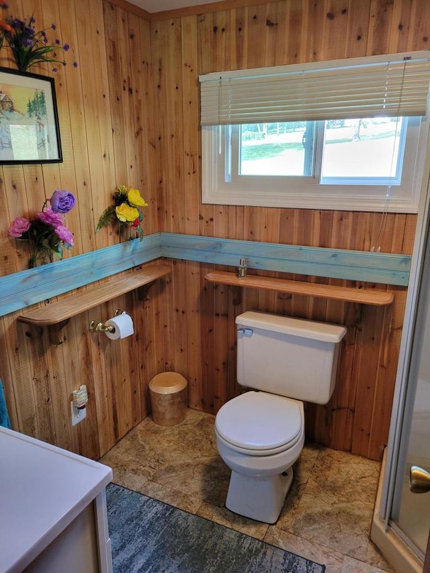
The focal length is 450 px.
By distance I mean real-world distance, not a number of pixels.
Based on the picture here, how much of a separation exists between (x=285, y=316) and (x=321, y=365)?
35 cm

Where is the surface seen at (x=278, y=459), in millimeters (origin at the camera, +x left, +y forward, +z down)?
(-268, 1906, 728)

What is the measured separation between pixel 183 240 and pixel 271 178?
625 mm

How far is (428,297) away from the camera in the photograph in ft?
5.08

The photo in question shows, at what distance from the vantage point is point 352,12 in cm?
196

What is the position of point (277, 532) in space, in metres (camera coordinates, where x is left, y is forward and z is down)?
(-0.28, 2.00, 1.09)

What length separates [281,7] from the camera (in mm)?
2084

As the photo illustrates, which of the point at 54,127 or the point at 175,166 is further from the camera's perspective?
the point at 175,166

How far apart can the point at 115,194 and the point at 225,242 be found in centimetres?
64

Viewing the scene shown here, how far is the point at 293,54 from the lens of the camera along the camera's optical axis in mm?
2107

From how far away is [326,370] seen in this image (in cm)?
220

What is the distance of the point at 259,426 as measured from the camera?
2.01m

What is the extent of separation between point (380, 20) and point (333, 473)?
84.6 inches

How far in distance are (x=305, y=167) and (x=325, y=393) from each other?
113cm

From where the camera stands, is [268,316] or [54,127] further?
[268,316]

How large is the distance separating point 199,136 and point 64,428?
164cm

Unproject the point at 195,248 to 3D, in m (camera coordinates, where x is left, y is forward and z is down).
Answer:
(0.11, 2.59, -0.22)

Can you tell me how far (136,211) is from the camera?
7.58 ft

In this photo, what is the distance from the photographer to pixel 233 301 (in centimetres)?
257

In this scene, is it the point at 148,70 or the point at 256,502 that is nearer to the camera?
the point at 256,502

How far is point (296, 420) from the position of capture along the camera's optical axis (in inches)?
81.3
